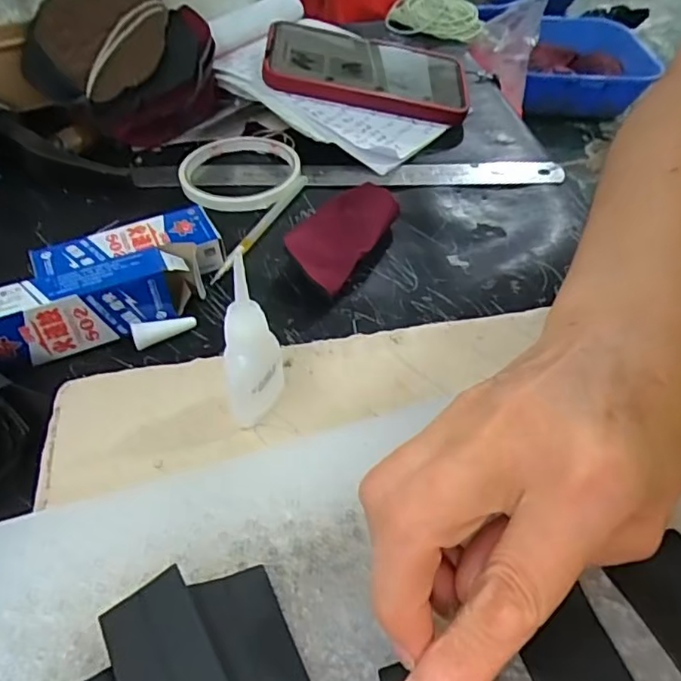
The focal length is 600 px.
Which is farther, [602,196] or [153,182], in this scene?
[153,182]

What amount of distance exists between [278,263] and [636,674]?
0.905 ft

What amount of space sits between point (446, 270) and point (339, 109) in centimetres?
18.2

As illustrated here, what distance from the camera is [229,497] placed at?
21.2 centimetres

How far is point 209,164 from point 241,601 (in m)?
0.35

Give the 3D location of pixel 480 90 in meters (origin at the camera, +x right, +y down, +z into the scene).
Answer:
(0.128, -0.227, 0.544)

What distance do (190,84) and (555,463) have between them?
403 millimetres

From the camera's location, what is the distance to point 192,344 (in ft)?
1.08

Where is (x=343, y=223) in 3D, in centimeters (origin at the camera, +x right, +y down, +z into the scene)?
(0.2, -7.4, 38.0)

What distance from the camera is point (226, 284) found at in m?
0.36

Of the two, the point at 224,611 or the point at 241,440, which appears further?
the point at 241,440

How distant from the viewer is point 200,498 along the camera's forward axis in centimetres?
21.1

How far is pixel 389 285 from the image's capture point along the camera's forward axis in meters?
0.36

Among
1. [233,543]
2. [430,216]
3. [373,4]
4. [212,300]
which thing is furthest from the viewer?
[373,4]

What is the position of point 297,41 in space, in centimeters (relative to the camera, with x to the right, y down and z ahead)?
(-3.4, -23.8, 47.6)

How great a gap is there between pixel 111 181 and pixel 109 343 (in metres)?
0.15

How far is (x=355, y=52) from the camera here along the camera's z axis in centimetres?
49.3

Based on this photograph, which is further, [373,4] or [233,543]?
[373,4]

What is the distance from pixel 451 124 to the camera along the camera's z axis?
0.49 m

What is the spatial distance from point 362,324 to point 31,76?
1.068ft

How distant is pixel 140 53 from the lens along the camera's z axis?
1.397 ft

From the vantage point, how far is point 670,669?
0.564 feet

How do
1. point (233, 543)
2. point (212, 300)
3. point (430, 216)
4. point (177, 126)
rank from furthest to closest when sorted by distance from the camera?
point (177, 126)
point (430, 216)
point (212, 300)
point (233, 543)
